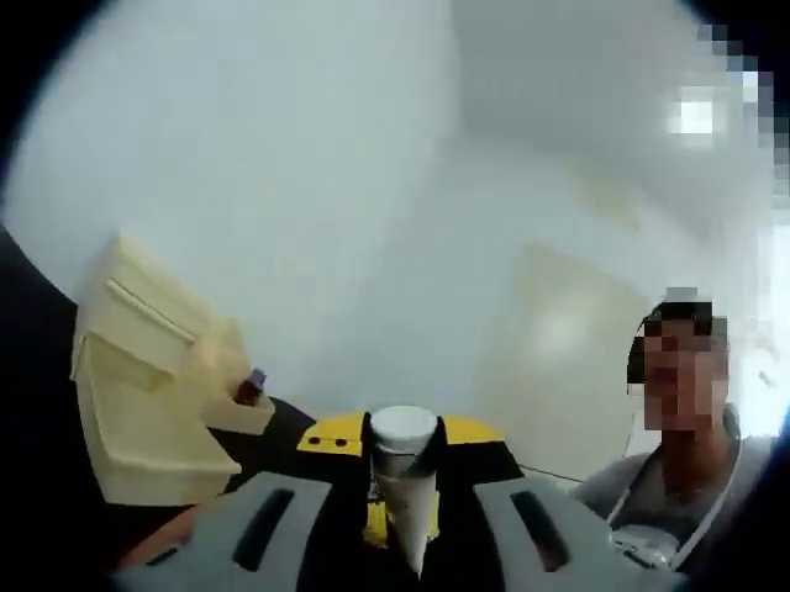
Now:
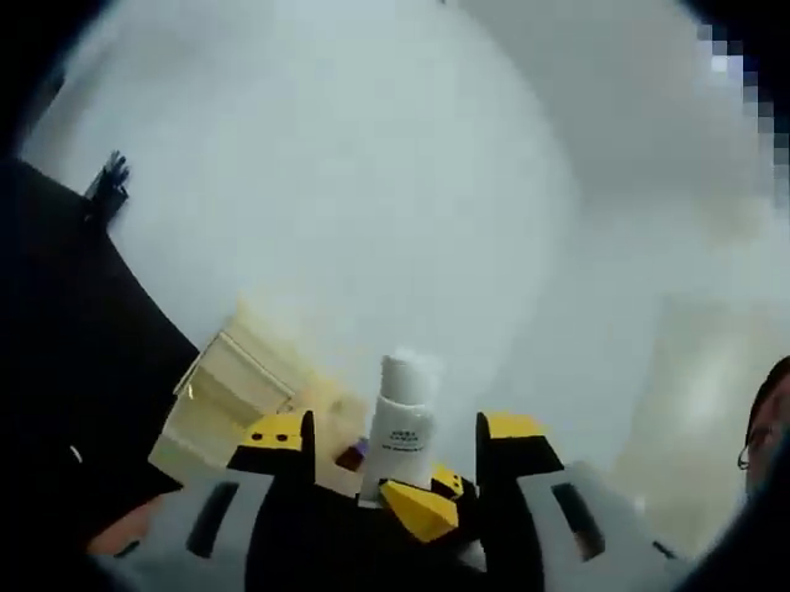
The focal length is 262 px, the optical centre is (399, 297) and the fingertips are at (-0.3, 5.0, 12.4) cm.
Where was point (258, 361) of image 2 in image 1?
[156, 310]
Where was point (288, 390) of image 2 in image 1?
[189, 333]
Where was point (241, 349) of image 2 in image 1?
[137, 300]
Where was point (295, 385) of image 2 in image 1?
[196, 326]
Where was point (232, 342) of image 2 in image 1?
[126, 293]
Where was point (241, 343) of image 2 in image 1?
[136, 292]
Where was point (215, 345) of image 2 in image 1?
[107, 300]
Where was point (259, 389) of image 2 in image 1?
[160, 339]
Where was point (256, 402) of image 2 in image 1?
[158, 357]
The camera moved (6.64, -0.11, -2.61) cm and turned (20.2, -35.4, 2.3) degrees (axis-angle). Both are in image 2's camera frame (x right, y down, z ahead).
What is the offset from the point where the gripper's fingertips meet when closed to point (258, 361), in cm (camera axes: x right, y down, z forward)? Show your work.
In image 1: (156, 310)
Lens distortion: too large to triangulate
Depth ≈ 28.0 cm
Right of the camera ≈ -17.2 cm
Down from the camera ≈ 7.9 cm
Offset = (right, down, depth) − fingertips = (-17.2, 7.9, 28.0) − (-0.3, 5.0, 12.4) = (-16.9, 2.9, 15.6) cm
Is that point where the fingertips would close? no
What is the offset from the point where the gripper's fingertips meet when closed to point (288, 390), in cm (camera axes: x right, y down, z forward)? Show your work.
In image 1: (189, 333)
Lens distortion: too large to triangulate
Depth ≈ 30.0 cm
Right of the camera ≈ -14.3 cm
Down from the camera ≈ 12.0 cm
Offset = (right, down, depth) − fingertips = (-14.3, 12.0, 30.0) − (-0.3, 5.0, 12.4) = (-14.0, 7.0, 17.6) cm
Is that point where the fingertips would close? no
